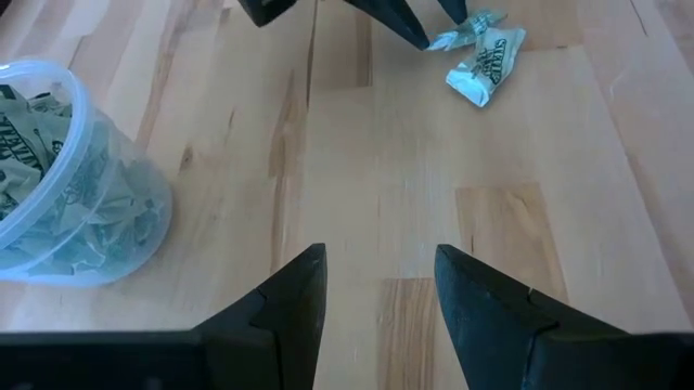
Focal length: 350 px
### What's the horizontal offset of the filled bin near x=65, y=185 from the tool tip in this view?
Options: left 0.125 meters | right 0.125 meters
left 0.125 meters

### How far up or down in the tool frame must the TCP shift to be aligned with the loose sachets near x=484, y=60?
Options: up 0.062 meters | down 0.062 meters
up 0.062 meters

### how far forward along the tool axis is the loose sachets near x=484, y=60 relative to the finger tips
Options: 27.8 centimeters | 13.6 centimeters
13.6 centimeters

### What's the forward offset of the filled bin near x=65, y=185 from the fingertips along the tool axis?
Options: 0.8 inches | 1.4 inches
1.4 inches

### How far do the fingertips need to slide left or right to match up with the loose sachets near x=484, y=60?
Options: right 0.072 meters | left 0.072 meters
right 0.072 meters

